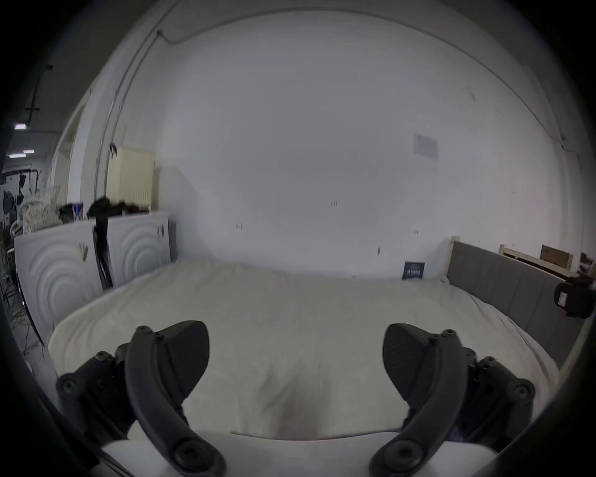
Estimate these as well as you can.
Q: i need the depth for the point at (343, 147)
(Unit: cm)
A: 103.5
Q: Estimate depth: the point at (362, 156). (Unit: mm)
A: 1031
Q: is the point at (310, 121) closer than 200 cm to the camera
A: yes
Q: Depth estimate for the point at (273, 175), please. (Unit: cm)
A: 112.3
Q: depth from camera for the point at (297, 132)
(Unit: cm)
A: 105.1
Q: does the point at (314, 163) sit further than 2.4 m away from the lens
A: no
